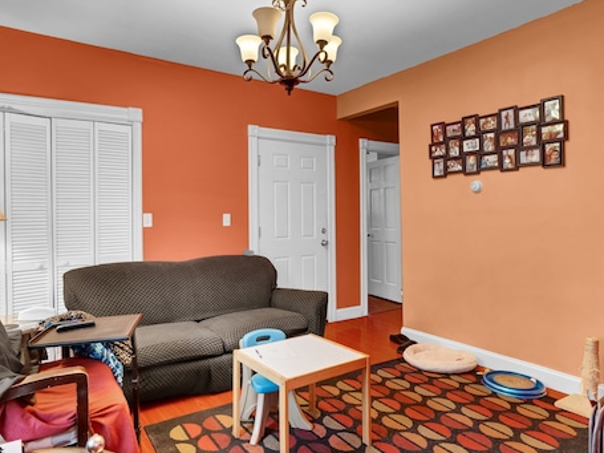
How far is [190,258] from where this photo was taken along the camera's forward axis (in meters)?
3.83

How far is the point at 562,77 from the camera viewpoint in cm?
296

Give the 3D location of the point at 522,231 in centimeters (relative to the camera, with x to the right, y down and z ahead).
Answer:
(163, 4, 323)

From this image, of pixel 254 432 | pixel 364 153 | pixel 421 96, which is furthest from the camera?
pixel 364 153

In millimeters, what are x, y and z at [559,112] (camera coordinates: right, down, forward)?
(1759, -786, 2959)

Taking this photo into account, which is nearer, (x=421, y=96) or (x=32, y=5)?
(x=32, y=5)

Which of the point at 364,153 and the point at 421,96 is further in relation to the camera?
the point at 364,153

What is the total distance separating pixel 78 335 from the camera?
206 cm

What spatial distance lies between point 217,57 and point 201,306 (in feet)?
6.98

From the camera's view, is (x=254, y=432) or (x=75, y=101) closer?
(x=254, y=432)

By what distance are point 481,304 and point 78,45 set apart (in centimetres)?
385

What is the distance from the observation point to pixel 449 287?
373 centimetres

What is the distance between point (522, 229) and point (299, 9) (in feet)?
7.41

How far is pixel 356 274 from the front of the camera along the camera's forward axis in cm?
506

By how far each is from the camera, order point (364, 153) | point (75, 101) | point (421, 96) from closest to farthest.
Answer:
point (75, 101) → point (421, 96) → point (364, 153)

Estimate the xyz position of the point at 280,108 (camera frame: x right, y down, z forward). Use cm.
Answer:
(-23, -125, 441)

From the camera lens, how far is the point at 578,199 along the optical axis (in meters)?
2.92

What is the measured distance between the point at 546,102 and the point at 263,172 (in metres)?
2.50

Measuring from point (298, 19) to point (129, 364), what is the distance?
250 cm

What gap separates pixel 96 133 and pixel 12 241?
103 cm

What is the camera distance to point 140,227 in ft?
11.7

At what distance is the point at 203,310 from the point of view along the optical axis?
3.39 m

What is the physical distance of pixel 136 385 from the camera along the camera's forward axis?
2.26 m
